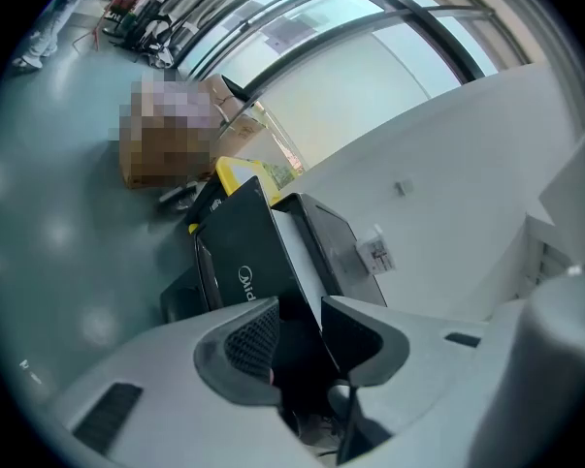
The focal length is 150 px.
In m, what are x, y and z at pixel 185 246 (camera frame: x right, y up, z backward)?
(-0.664, -0.084, -0.802)

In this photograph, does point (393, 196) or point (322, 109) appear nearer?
point (393, 196)

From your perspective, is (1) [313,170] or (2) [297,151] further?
(2) [297,151]

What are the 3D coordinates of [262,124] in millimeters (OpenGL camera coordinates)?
(-210, 743, -840)

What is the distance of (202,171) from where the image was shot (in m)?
0.92

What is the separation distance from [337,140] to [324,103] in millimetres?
329

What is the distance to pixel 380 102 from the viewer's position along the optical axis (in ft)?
2.48

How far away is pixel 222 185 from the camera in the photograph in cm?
57.3

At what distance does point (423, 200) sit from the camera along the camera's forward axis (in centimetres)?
66.0

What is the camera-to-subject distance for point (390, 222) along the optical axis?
0.77 metres

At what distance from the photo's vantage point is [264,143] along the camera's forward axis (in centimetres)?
115.1

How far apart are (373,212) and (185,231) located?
117.1 centimetres

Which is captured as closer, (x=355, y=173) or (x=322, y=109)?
(x=355, y=173)

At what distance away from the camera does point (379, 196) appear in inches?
29.03

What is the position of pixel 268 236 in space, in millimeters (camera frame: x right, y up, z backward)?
(-20, -2, -119)

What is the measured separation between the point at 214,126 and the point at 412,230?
1.31m

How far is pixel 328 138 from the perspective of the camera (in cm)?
98.1

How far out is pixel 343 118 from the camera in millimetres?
892

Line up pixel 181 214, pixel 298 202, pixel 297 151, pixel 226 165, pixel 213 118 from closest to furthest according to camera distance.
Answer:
pixel 298 202 < pixel 226 165 < pixel 213 118 < pixel 181 214 < pixel 297 151

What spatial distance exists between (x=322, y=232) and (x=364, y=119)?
1.17 m

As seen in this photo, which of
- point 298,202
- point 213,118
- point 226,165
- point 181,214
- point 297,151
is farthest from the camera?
point 297,151

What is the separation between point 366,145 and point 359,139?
52 mm

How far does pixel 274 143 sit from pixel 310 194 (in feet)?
2.21
